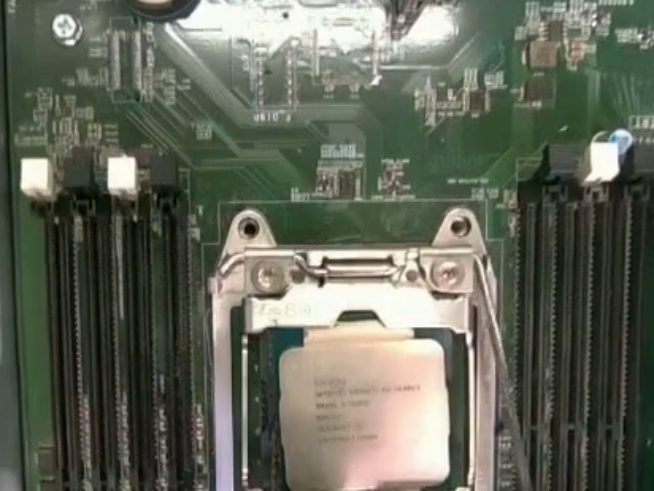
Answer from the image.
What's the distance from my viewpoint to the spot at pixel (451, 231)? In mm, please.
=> 172mm
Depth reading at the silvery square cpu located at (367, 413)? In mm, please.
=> 163mm
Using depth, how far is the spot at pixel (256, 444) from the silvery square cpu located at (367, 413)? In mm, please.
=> 31mm
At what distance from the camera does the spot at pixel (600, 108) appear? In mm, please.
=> 177mm
